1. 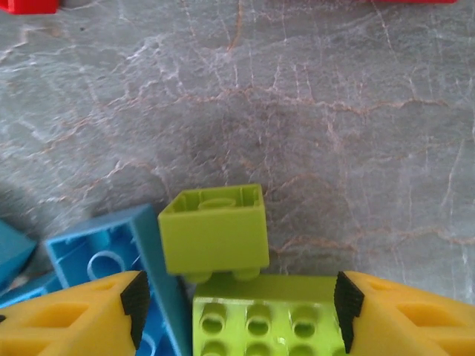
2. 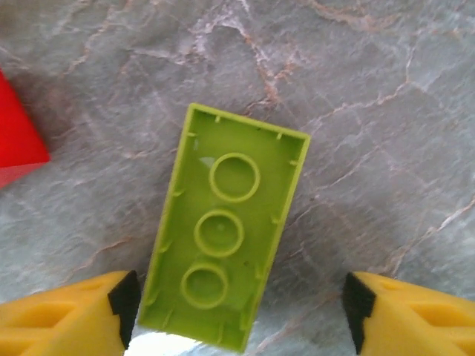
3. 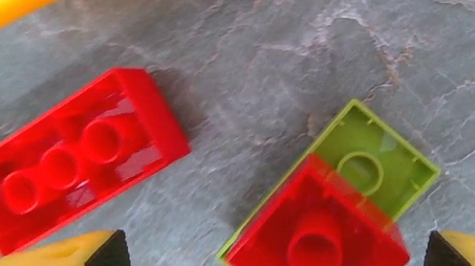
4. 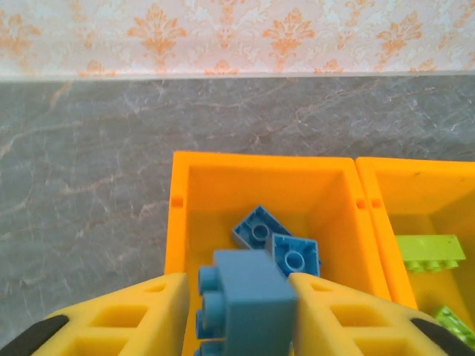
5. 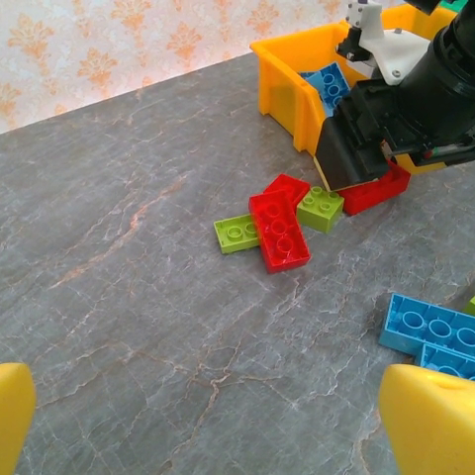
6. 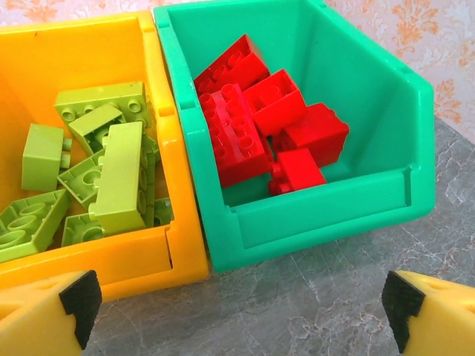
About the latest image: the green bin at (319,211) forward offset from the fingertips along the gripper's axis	0.050 m.
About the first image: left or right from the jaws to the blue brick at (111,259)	Left.
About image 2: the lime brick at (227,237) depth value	0.085 m.
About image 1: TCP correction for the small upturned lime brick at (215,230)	0.008 m left and 0.021 m up.
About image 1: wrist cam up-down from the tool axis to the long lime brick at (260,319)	0.017 m down.
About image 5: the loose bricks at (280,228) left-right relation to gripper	Right.
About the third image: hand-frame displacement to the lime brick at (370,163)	0.027 m right, 0.003 m up and 0.029 m forward.
